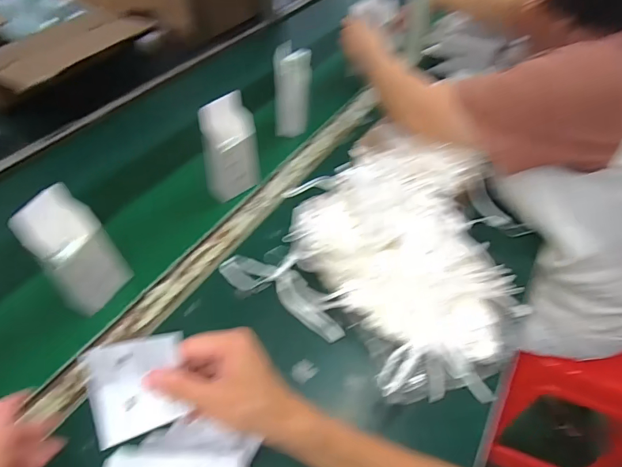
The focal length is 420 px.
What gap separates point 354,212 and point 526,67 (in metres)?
0.284

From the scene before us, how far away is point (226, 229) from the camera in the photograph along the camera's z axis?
640 mm

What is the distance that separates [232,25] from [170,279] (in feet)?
2.538

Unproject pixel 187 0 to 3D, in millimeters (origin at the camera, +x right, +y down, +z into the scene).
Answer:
(-287, -541, 973)

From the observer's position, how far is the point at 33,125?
2.747ft

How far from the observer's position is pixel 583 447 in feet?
3.687

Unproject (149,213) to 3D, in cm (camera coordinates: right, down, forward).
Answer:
(-29.2, -3.6, 75.8)

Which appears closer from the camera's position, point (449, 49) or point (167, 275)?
point (167, 275)

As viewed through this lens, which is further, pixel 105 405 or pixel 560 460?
pixel 560 460

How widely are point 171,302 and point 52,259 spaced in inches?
5.78

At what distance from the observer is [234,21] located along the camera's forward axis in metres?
1.072

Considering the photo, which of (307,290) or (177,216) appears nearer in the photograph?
(307,290)

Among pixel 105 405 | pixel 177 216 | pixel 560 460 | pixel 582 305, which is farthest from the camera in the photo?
pixel 560 460

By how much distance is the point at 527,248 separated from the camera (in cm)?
63.9

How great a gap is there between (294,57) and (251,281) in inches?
16.06

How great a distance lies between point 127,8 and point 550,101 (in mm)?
892

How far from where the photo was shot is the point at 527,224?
632mm

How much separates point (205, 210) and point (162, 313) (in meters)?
0.280

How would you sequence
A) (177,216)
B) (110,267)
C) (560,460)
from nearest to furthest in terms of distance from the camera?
(110,267) → (177,216) → (560,460)

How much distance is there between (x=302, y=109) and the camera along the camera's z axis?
31.01 inches

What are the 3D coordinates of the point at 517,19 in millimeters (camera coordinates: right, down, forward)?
(417, -432, 845)

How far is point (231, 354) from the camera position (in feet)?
1.231

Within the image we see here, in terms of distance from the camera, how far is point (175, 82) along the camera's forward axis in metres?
1.029
